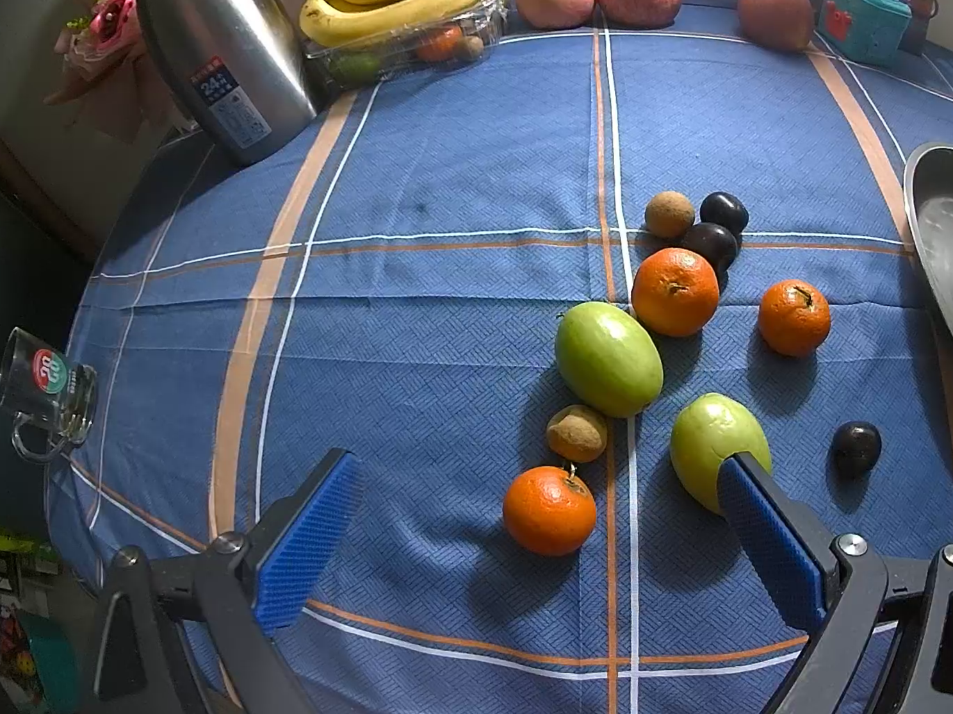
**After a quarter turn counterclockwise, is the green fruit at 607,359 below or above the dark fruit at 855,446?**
below

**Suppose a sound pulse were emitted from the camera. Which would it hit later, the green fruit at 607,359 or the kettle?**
the kettle

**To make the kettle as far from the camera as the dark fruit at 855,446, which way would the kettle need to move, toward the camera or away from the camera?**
toward the camera

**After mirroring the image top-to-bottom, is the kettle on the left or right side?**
left

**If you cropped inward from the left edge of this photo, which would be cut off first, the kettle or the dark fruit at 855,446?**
the kettle

